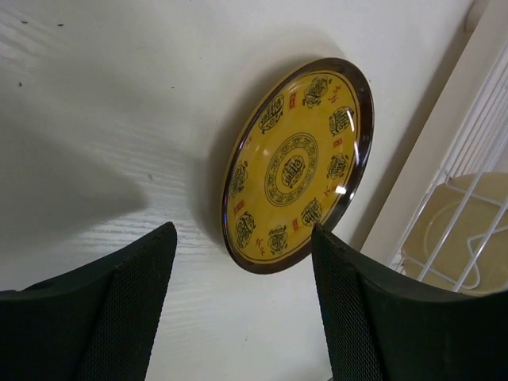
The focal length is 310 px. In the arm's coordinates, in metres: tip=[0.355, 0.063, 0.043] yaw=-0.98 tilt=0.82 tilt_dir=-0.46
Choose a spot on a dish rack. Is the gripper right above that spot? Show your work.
Dish rack: pixel (463, 139)
Going straight down, the gripper lands at: (198, 199)
Gap right in the image: about 0.273 m
Gap up in the image: about -0.015 m (measured in the arm's xy plane; from this camera angle, the point appears above the landing spot)
Image right, in the arm's axes = (cos(yaw), sin(yaw)) = (cos(-0.98), sin(-0.98)) = (0.557, -0.830)
Image up, in the arm's axes = (-sin(yaw), cos(yaw)) = (0.830, 0.557)
Move = gap right * image right + gap up * image up = 0.273 * (0.557, -0.830) + (-0.015) * (0.830, 0.557) = (0.140, -0.235) m
Goal = tip + move = (0.355, 0.063) + (0.140, -0.235) = (0.495, -0.172) m
Distance to move = sqrt(0.140^2 + (-0.235)^2) = 0.274 m
Lined up (within 0.02 m)? 0.274 >= 0.02, so no
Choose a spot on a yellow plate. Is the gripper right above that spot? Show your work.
Yellow plate: pixel (298, 159)
Going straight down, the gripper lands at: (198, 199)
Gap right in the image: about 0.079 m
Gap up in the image: about 0.003 m
Image right, in the arm's axes = (cos(yaw), sin(yaw)) = (cos(-0.98), sin(-0.98)) = (0.557, -0.830)
Image up, in the arm's axes = (-sin(yaw), cos(yaw)) = (0.830, 0.557)
Move = gap right * image right + gap up * image up = 0.079 * (0.557, -0.830) + 0.003 * (0.830, 0.557) = (0.046, -0.064) m
Goal = tip + move = (0.355, 0.063) + (0.046, -0.064) = (0.401, -0.001) m
Distance to move = sqrt(0.046^2 + (-0.064)^2) = 0.079 m
Lined up (within 0.02 m)? 0.079 >= 0.02, so no
